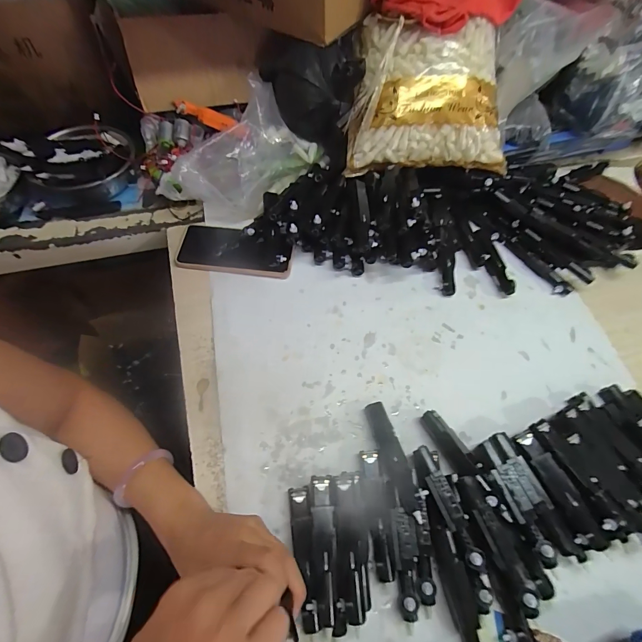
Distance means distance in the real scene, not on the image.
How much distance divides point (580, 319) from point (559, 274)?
7.3 centimetres

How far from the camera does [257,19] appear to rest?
49.2 centimetres

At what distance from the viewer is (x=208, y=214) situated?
552 mm

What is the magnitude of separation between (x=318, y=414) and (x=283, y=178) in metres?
0.361

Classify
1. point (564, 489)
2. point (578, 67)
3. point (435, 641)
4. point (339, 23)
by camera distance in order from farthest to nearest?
point (578, 67) → point (339, 23) → point (564, 489) → point (435, 641)

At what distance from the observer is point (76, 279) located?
2.880 ft

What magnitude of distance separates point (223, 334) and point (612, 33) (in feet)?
2.463

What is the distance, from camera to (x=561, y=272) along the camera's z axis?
52.2cm

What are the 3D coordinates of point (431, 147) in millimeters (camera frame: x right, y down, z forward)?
(160, -253, 503)

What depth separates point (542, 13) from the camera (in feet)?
1.672

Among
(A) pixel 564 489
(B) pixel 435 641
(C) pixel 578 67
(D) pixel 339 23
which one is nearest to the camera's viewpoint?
(B) pixel 435 641

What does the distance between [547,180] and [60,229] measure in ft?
2.657

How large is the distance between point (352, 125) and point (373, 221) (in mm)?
158

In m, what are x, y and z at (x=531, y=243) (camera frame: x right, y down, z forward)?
(0.327, -0.121, 0.536)

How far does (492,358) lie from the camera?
468mm

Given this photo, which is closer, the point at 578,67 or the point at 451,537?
the point at 451,537

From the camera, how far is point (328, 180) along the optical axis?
0.520 metres

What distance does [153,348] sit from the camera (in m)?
0.894

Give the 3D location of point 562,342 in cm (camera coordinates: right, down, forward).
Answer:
(33.8, 3.0, 48.2)

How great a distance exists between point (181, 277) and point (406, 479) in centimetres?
39.2

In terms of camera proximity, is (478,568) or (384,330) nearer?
(478,568)

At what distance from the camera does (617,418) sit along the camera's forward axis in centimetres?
41.2

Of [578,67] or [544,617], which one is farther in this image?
[578,67]
